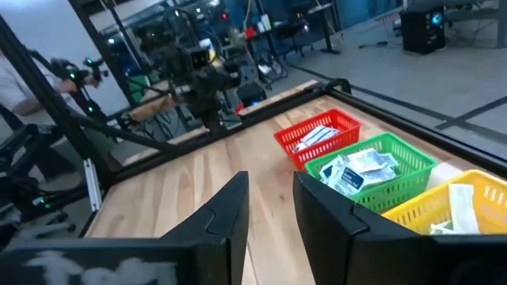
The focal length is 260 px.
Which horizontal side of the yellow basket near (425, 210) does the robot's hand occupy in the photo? left
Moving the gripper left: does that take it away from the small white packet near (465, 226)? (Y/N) Y
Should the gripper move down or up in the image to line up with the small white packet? down
